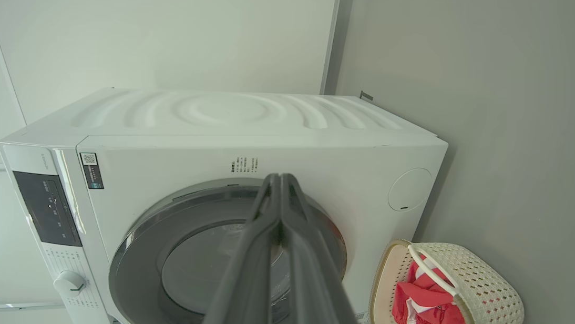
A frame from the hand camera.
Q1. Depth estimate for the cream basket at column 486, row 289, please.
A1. It's 390 mm away.

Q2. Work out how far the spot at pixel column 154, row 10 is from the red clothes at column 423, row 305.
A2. I'd say 1039 mm.

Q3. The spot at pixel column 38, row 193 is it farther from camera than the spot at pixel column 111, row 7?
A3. no

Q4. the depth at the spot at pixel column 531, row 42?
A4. Approximately 386 mm.

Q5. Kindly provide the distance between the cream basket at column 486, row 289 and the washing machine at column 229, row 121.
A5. It comes to 511 mm.

